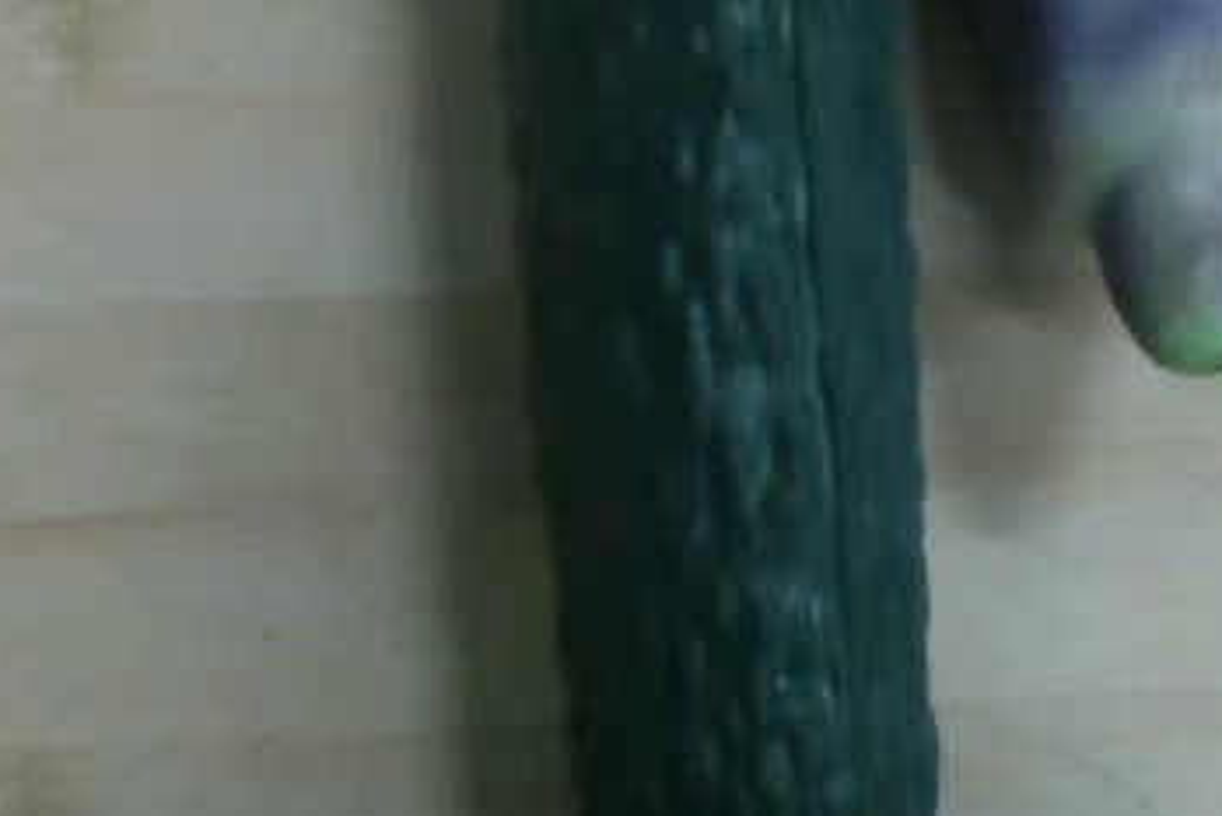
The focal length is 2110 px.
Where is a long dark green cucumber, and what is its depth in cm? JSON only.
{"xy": [705, 131], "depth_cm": 16.3}
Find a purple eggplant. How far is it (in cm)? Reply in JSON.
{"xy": [1150, 40], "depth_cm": 20.5}
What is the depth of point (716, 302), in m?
0.161
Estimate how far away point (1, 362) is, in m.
0.224
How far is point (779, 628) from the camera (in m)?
0.159
